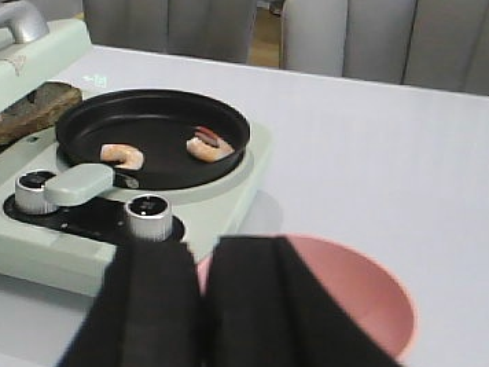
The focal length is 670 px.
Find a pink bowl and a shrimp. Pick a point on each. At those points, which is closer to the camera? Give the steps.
Pink bowl: at (357, 282), depth: about 44.4 cm
Shrimp: at (128, 156), depth: about 55.1 cm
Depths: 44.4 < 55.1
Answer: pink bowl
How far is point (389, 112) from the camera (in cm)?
82.7
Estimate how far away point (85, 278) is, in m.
0.440
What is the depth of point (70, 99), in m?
0.631
